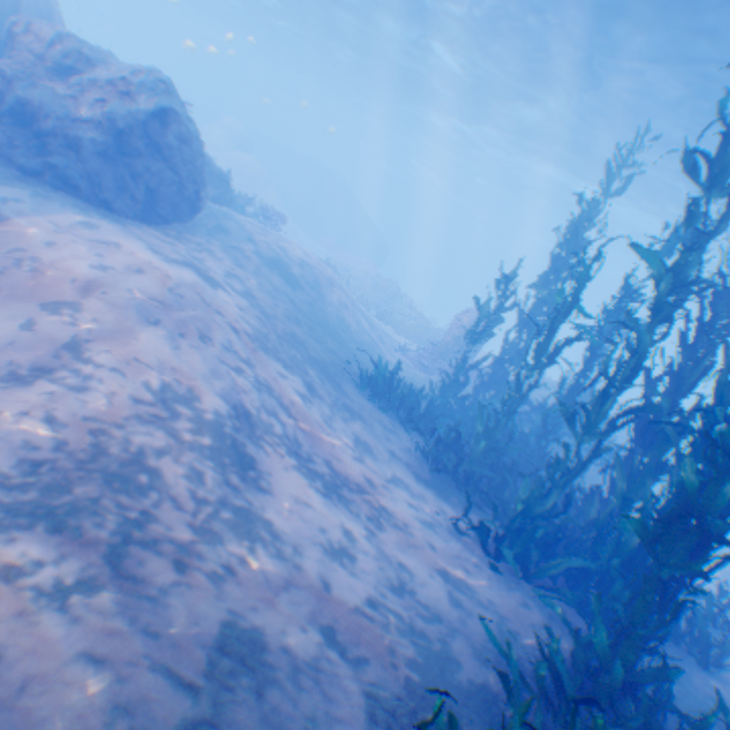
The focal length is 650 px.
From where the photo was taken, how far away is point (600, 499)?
10113mm

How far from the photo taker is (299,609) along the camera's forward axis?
17.0ft

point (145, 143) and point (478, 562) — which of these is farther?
point (145, 143)

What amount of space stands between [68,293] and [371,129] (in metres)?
58.4

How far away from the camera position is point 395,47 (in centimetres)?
3404

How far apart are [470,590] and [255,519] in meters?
2.63

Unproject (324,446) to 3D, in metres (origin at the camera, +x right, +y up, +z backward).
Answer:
(-0.52, -1.03, -8.51)

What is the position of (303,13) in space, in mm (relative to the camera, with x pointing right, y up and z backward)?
(-3549, 20635, -36827)

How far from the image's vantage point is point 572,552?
8530mm

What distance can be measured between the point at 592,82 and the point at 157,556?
26195 millimetres

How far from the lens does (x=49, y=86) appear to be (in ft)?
38.6

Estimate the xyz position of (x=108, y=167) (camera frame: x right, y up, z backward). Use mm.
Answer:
(-4803, 3730, -12070)

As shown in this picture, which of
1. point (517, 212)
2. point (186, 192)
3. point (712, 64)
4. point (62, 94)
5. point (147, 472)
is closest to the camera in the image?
point (147, 472)

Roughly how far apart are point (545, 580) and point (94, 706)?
6268 mm

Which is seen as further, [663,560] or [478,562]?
[478,562]

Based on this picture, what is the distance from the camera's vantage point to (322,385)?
10900mm

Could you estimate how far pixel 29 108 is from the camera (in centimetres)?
1167

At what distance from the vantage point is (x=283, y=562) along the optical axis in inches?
220

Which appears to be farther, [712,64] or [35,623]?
[712,64]

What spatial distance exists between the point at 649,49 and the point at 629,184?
8.34 metres

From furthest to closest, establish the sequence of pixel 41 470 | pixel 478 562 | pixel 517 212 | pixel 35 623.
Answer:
1. pixel 517 212
2. pixel 478 562
3. pixel 41 470
4. pixel 35 623

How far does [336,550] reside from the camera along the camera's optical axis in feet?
20.6

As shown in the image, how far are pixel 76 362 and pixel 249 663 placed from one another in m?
3.73
